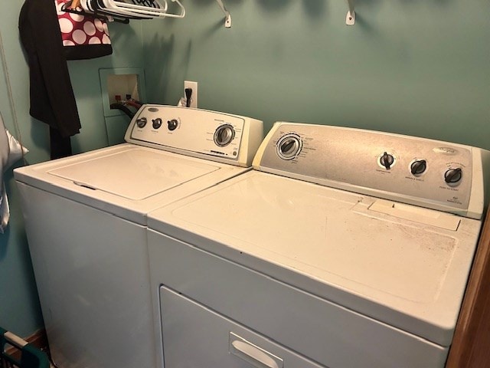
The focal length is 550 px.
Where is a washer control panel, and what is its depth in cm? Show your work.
Pixel: (195, 131)
Edges: (129, 125), (261, 139)
Apparent size = sqrt((261 - 129)^2 + (139 - 125)^2) = 133 px
True size: about 60.0 cm
Distance = focal length * true size / apparent size = 550 * 60.0 / 133 = 248.1 cm
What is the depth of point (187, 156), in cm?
249.8
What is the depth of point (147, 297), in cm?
200.0
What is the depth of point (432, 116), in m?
2.178
